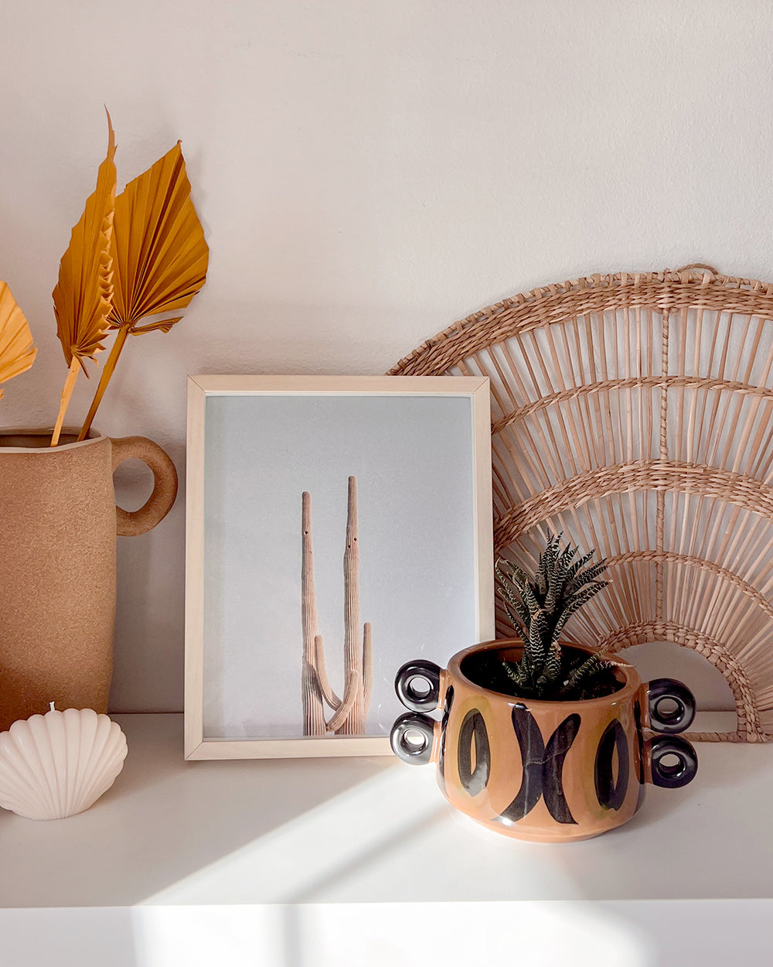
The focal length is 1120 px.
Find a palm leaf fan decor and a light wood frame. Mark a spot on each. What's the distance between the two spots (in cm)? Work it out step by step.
Palm leaf fan decor: pixel (86, 282), depth ≈ 80.4 cm
Light wood frame: pixel (196, 541), depth ≈ 84.1 cm
Offset in the image plane ≈ 20.1 cm
Depth offset = 84.1 − 80.4 = 3.7 cm
Total distance = √(offset in the image plane² + depth offset²) = √(20.1² + 3.7²) = 20.4 cm
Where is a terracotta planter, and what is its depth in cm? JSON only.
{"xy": [542, 747], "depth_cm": 71.3}
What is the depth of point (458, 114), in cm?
87.2
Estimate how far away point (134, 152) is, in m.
0.868
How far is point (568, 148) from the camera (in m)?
0.880
